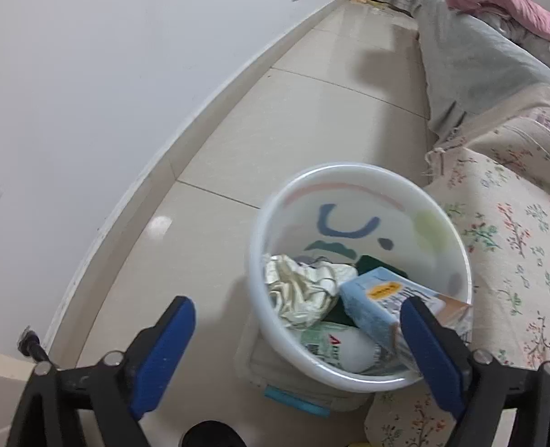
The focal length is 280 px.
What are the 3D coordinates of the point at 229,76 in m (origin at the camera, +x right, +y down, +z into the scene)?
(-0.127, -0.389, 0.667)

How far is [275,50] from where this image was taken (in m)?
0.859

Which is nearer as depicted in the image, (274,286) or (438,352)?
(438,352)

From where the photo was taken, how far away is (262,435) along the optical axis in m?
0.355

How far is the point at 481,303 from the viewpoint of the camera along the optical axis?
17.3 centimetres

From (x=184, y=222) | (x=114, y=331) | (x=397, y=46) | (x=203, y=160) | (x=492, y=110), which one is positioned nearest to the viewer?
(x=492, y=110)

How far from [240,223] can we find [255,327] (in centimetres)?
26.2

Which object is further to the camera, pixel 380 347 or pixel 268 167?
pixel 268 167

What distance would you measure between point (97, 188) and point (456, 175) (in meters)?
0.503

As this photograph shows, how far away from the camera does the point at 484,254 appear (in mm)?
192

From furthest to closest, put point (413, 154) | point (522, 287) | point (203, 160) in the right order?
point (413, 154), point (203, 160), point (522, 287)

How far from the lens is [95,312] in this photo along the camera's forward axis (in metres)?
0.423

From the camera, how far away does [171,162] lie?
555 millimetres

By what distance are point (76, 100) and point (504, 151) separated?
1.794 feet

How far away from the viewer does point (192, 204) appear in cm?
56.9

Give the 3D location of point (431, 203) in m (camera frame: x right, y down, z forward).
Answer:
(0.142, -0.019, 0.226)

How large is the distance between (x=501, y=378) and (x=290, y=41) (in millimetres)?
1209

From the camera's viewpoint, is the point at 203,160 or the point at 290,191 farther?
the point at 203,160

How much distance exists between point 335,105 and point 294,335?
0.744m

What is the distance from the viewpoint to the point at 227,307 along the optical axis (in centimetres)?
46.8

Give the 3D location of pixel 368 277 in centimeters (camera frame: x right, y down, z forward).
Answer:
(8.4, 4.9, 24.0)

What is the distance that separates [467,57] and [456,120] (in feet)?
0.618

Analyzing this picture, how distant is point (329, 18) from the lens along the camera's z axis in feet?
4.398
